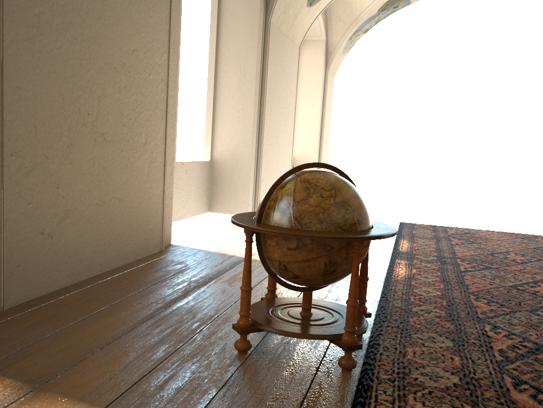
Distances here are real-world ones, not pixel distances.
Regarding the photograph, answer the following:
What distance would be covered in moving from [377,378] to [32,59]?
12.7 ft

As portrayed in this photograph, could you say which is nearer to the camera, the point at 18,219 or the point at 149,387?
the point at 149,387

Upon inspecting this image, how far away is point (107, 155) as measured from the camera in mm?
5989

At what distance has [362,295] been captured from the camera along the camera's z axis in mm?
4526

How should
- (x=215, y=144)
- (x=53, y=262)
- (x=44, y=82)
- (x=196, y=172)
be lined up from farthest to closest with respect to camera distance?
(x=215, y=144) > (x=196, y=172) > (x=53, y=262) > (x=44, y=82)

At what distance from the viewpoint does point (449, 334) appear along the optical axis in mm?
4694

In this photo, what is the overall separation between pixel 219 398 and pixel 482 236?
345 inches

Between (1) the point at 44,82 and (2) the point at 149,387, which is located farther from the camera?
(1) the point at 44,82

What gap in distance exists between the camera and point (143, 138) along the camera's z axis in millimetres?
6752

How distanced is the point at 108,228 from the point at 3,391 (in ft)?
10.1

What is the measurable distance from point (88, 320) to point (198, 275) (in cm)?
189

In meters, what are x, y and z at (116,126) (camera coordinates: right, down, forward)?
(-1.76, -0.89, 6.14)

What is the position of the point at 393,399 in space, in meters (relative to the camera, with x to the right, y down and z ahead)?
(0.76, 1.22, 3.37)

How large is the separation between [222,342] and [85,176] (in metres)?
2.51

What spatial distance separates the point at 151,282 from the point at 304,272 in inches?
98.1

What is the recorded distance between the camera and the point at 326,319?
420cm

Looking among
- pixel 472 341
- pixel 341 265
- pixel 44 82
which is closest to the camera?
pixel 341 265

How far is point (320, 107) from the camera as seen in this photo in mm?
19003

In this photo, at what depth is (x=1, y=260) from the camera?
14.9 ft

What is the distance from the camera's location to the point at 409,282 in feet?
21.3

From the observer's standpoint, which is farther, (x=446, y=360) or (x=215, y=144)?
(x=215, y=144)

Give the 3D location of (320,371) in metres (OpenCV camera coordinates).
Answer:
(0.34, 1.17, 3.79)

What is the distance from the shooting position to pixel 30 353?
147 inches
